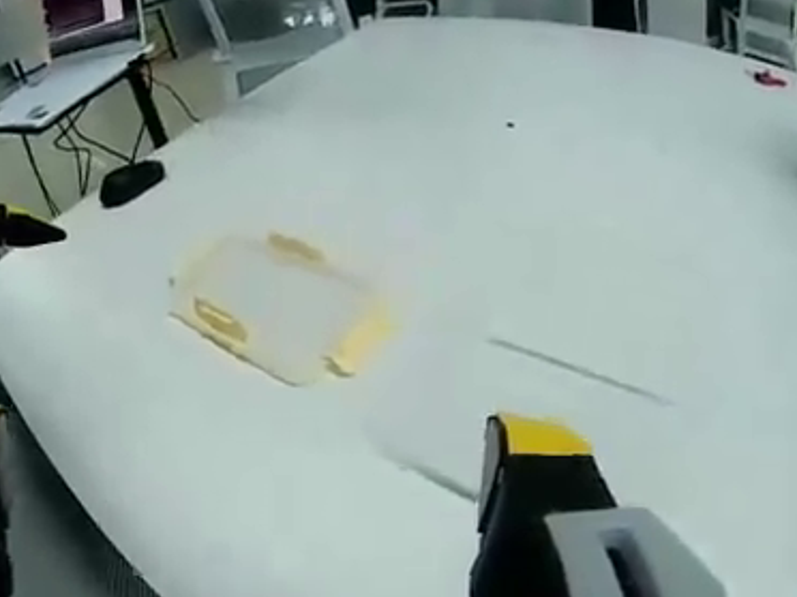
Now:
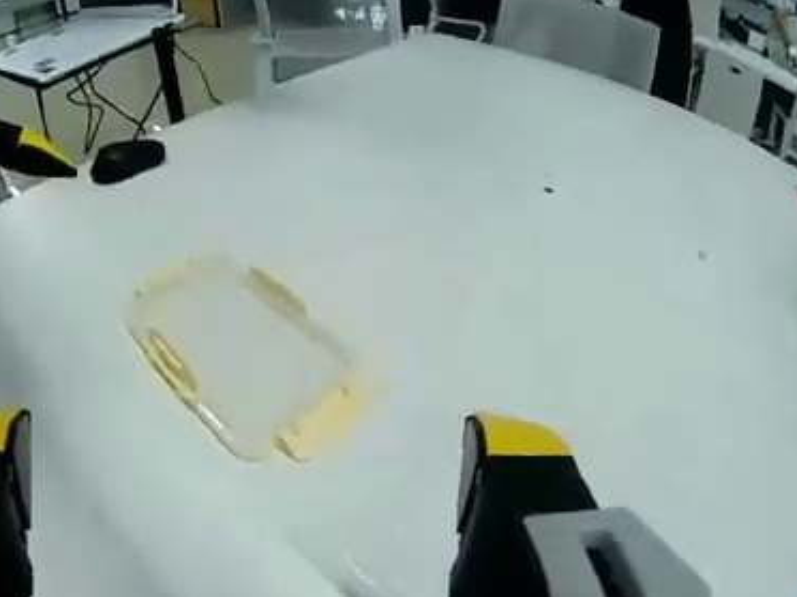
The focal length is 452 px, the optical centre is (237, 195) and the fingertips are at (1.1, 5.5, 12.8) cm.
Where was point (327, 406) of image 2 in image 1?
[361, 329]
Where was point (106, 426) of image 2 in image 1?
[170, 393]
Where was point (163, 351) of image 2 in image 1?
[211, 315]
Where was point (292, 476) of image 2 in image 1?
[343, 388]
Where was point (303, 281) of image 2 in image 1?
[315, 236]
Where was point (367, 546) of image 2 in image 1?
[423, 429]
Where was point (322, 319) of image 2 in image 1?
[338, 263]
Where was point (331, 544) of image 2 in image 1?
[387, 432]
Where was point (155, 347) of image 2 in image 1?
[202, 315]
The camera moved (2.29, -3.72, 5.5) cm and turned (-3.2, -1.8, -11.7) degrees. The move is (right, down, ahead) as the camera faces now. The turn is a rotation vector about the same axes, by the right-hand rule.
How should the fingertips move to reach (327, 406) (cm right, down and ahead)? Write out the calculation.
Match in image 1: (361, 329)
Lens distortion: too large to triangulate
Depth by eye ≈ 26.1 cm
Right of the camera ≈ 5.7 cm
Down from the camera ≈ 13.4 cm
Offset = (right, down, depth) - fingertips = (5.7, 13.4, 26.1) - (1.1, 5.5, 12.8) = (4.6, 7.9, 13.3) cm
Is that point where the fingertips would close? no
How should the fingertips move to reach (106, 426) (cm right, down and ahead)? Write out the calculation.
Match in image 1: (170, 393)
Lens distortion: too large to triangulate
Depth by eye ≈ 26.7 cm
Right of the camera ≈ -8.9 cm
Down from the camera ≈ 15.6 cm
Offset = (right, down, depth) - fingertips = (-8.9, 15.6, 26.7) - (1.1, 5.5, 12.8) = (-10.0, 10.1, 13.9) cm
Is that point where the fingertips would close? no
